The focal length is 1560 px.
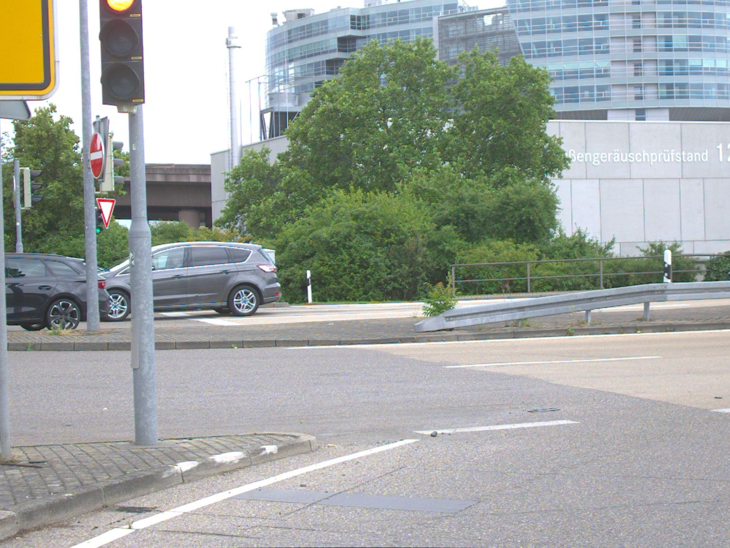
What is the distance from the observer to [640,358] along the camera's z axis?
67.6 feet

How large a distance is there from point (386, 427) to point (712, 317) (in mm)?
15917

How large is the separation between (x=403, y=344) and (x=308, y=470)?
13137 mm

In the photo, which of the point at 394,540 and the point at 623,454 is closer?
the point at 394,540

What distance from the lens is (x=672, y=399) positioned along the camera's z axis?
1549 centimetres

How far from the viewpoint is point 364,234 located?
51139 mm

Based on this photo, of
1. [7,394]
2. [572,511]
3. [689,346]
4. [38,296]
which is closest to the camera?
[572,511]

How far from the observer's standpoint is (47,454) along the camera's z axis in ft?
36.1

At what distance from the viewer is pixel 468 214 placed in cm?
5353

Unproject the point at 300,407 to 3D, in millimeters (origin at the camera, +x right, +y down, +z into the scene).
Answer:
(-619, 1281, 15136)

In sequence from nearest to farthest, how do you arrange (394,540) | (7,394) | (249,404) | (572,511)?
(394,540) → (572,511) → (249,404) → (7,394)

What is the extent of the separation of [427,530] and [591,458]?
331 cm

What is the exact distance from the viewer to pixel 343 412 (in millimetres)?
14702

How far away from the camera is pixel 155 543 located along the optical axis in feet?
25.9

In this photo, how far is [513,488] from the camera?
9852 mm

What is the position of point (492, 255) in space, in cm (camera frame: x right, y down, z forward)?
(412, -61, 5066)

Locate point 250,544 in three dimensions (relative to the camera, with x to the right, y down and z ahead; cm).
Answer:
(-58, 137, 796)

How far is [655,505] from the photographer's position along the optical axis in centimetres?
914

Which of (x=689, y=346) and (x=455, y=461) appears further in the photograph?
(x=689, y=346)

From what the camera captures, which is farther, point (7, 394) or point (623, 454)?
point (7, 394)

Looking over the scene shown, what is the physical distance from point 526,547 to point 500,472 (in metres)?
2.68

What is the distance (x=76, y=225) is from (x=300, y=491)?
48.3 meters

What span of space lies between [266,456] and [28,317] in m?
17.7
